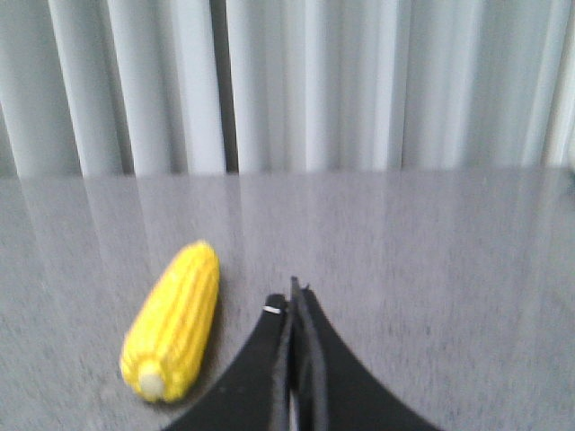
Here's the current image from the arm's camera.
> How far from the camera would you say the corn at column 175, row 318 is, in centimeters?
29.4 centimeters
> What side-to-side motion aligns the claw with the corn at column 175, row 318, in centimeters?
7.6 centimeters left
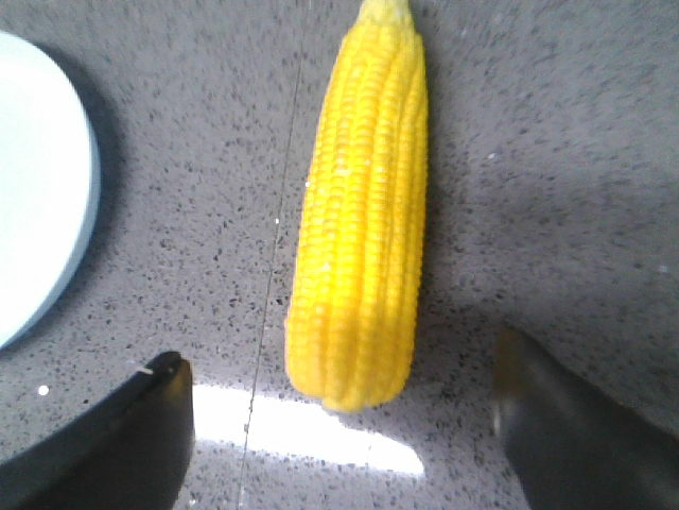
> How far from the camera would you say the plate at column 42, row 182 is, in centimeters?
27.3 centimeters
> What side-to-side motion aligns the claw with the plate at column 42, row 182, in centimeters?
15.6 centimeters left
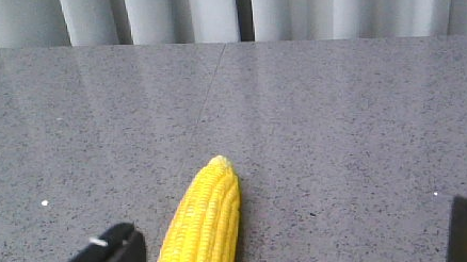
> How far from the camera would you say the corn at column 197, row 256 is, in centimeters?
33.6 centimeters
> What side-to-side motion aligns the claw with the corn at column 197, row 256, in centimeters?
6.3 centimeters left
